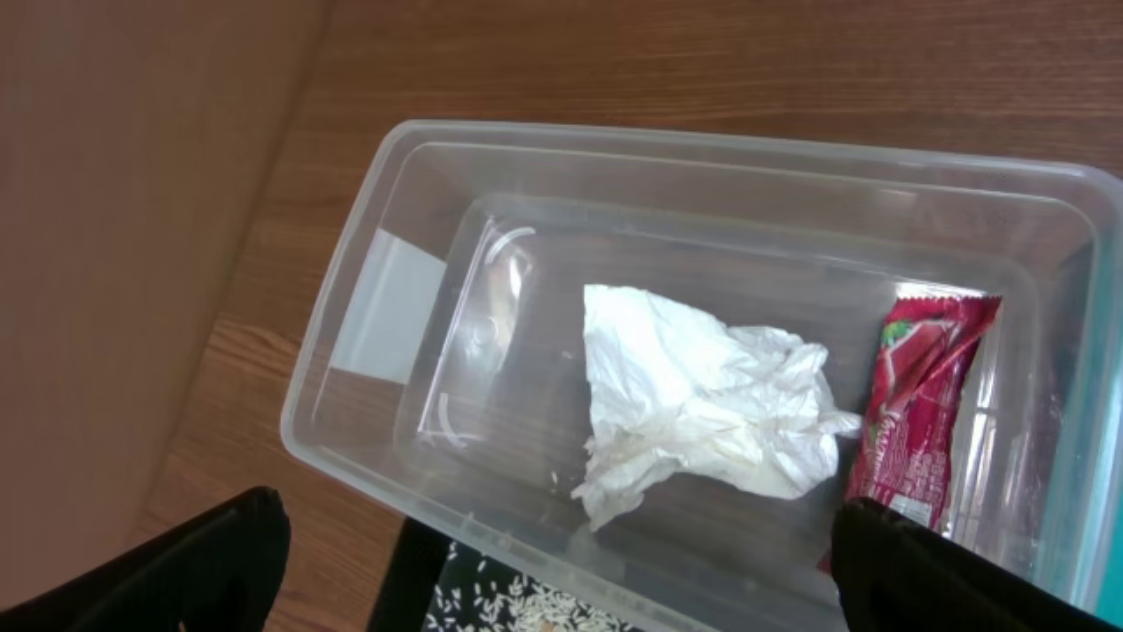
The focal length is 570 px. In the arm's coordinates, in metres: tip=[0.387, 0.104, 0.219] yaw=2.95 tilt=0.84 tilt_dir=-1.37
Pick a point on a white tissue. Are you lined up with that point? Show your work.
White tissue: at (711, 406)
Spot straight below the gripper: (732, 504)
Error right in the picture ≈ -0.002 m
Error up in the picture ≈ 0.045 m
Picture right, in the arm's axes = (cos(yaw), sin(yaw)) = (cos(2.95), sin(2.95)) = (-0.982, 0.190)
Picture up, in the arm's axes = (-sin(yaw), cos(yaw)) = (-0.190, -0.982)
Move = error right × picture right + error up × picture up = -0.002 × (-0.982, 0.190) + 0.045 × (-0.190, -0.982) = (-0.007, -0.045) m
Target = tip + move = (0.387, 0.104) + (-0.007, -0.045) = (0.380, 0.059) m
Distance to move = √((-0.007)² + (-0.045)²) = 0.046 m
Lined up (within 0.02 m)? 0.046 ≥ 0.02, so no
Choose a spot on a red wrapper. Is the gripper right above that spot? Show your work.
Red wrapper: at (934, 330)
Spot straight below the gripper: (732, 504)
Error right in the picture ≈ 0.097 m
Error up in the picture ≈ 0.075 m
Picture right, in the arm's axes = (cos(yaw), sin(yaw)) = (cos(2.95), sin(2.95)) = (-0.982, 0.190)
Picture up, in the arm's axes = (-sin(yaw), cos(yaw)) = (-0.190, -0.982)
Move = error right × picture right + error up × picture up = 0.097 × (-0.982, 0.190) + 0.075 × (-0.190, -0.982) = (-0.110, -0.055) m
Target = tip + move = (0.387, 0.104) + (-0.110, -0.055) = (0.277, 0.049) m
Distance to move = √((-0.110)² + (-0.055)²) = 0.123 m
Lined up (within 0.02 m)? 0.123 ≥ 0.02, so no
